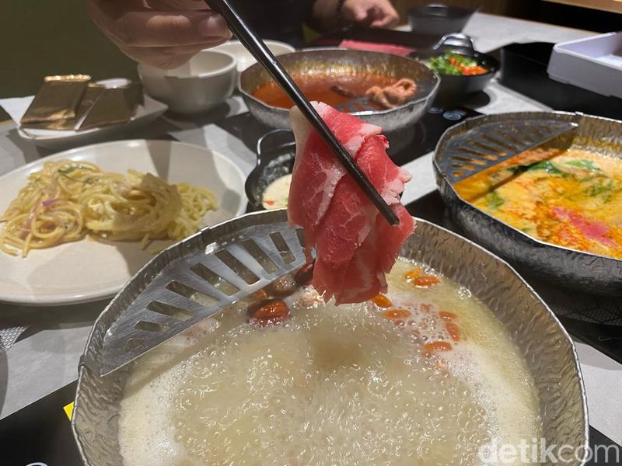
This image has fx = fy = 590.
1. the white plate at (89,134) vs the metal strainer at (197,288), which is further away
The white plate.
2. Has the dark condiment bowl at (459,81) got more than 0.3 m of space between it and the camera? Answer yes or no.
Yes.
